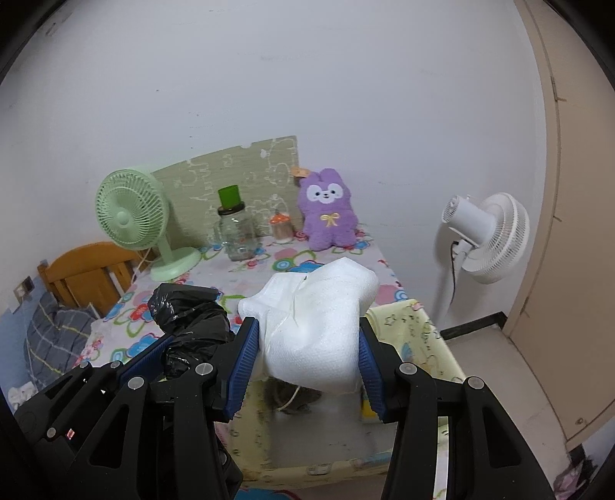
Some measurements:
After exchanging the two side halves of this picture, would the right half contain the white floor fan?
no
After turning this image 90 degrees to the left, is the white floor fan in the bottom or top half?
top
